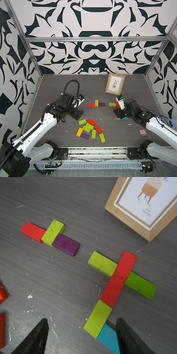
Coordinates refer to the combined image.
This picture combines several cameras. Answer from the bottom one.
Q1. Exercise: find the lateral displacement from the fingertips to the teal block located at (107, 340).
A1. 4.4 centimetres right, roughly.

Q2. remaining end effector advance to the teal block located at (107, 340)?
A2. Estimated 4.8 centimetres.

